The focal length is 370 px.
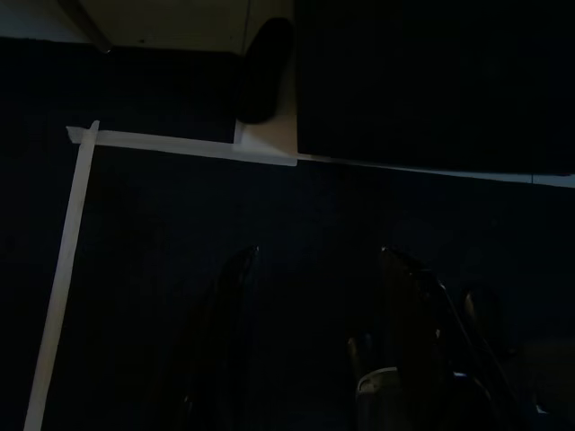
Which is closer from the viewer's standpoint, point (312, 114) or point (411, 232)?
point (312, 114)

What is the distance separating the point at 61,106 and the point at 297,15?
0.582 meters

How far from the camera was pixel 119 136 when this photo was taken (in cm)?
67.4

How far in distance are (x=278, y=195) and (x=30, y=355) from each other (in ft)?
1.677

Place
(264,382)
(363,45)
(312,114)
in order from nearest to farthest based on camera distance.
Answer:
(363,45) < (312,114) < (264,382)

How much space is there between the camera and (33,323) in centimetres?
63.5

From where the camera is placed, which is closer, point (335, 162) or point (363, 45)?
point (363, 45)

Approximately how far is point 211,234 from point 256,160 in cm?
15.7

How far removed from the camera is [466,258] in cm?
64.8

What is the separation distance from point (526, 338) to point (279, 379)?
430 mm

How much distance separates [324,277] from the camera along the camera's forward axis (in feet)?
2.109

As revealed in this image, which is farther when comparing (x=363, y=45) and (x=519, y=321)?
(x=519, y=321)

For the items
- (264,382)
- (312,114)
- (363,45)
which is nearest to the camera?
(363,45)

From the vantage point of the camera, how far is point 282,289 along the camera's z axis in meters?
0.640

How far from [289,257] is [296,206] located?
0.090 metres

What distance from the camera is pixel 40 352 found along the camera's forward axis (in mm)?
629

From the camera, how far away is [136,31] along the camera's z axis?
697 mm

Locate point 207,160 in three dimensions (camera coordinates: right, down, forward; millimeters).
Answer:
(-153, -98, 669)

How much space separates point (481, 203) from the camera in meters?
0.661

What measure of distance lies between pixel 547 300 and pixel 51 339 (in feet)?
2.849

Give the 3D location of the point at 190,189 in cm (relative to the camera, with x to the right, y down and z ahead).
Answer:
(-18.3, -4.3, 66.3)

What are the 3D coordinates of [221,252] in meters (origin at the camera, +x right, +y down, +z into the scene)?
(-0.123, 0.069, 0.649)

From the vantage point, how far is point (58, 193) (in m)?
0.663
